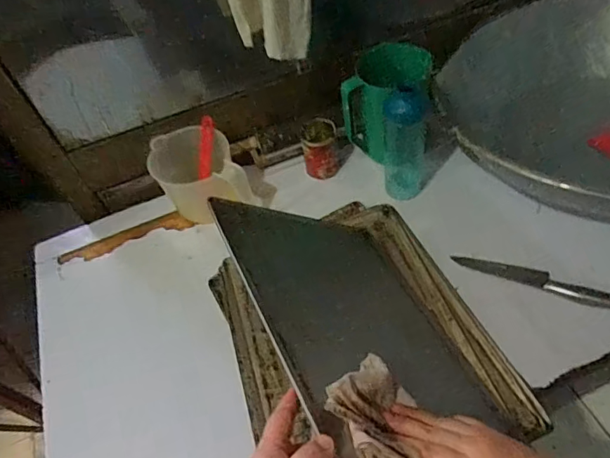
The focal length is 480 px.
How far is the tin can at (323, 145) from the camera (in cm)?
97.8
